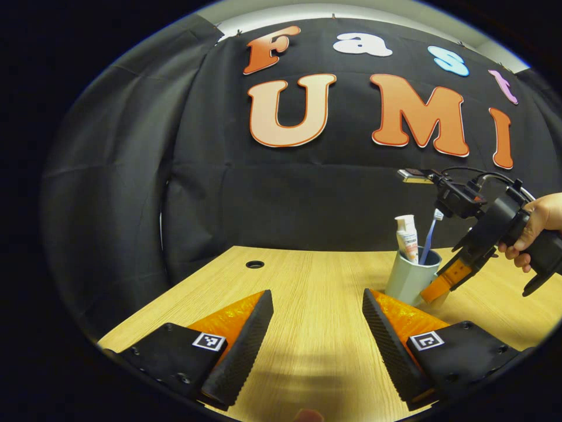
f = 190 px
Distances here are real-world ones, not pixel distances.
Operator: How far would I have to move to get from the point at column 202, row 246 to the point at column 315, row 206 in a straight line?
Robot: Best guess: 45.1 cm.
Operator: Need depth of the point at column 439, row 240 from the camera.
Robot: That's 52.8 cm.
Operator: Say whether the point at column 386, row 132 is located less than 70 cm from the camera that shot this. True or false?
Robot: True
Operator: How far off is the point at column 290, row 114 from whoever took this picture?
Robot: I'd say 55.4 cm.
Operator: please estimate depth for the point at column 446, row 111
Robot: Somewhere near 38.2 cm.
